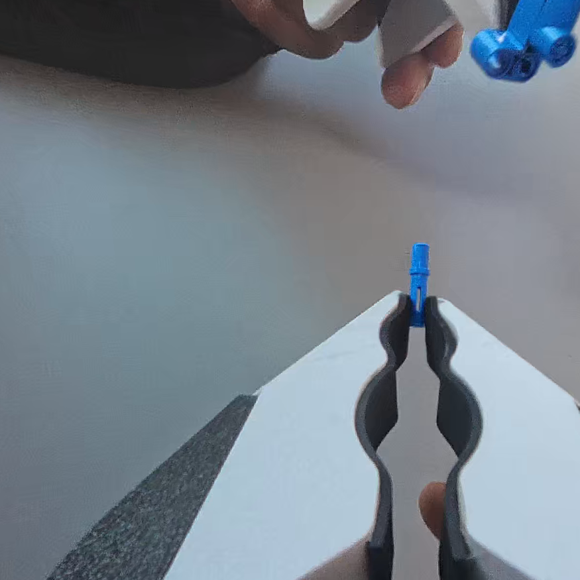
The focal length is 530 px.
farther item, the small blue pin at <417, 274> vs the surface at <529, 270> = surface at <529, 270>
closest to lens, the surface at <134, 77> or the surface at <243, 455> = surface at <243, 455>
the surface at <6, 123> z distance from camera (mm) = 278
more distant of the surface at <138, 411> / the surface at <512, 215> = surface at <512, 215>
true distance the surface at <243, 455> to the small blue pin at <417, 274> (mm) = 80
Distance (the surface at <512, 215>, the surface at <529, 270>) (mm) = 30
